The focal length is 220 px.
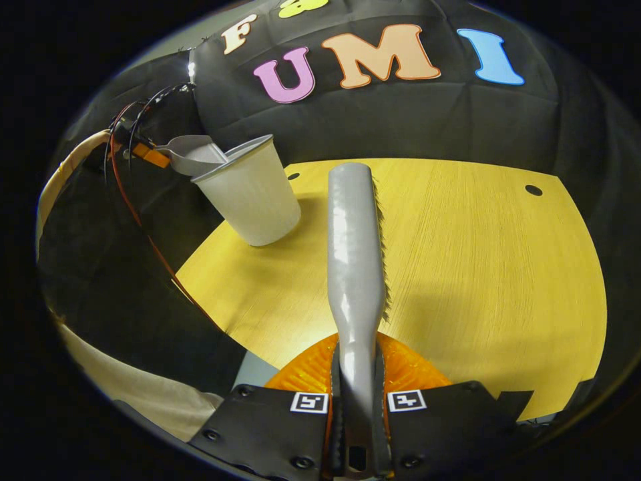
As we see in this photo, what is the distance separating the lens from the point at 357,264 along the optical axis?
0.370ft

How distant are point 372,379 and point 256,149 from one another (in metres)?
0.393

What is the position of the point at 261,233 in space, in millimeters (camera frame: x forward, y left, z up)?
(468, 129, 19)

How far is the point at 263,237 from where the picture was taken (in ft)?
1.563

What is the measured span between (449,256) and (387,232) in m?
0.129

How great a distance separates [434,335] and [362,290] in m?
0.208

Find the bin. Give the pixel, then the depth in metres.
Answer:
(253, 194), 0.396 metres

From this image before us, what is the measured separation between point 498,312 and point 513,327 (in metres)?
0.035

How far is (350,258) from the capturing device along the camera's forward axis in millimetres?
115

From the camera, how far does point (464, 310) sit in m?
0.239

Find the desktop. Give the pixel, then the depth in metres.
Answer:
(476, 267), 0.276 metres

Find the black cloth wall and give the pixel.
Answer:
(396, 119)

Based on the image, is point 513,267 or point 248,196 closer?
point 513,267

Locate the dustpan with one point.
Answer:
[191,153]

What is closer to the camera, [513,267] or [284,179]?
[513,267]

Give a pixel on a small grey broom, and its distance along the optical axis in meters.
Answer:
(354, 234), 0.120 meters

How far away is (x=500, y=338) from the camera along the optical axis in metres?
0.186

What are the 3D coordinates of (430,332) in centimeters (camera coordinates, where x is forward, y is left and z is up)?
(23.8, -14.2, -13.5)

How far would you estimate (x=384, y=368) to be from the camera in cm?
8.4

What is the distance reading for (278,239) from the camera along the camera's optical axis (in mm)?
495

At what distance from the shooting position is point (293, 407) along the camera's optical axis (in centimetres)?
5.6
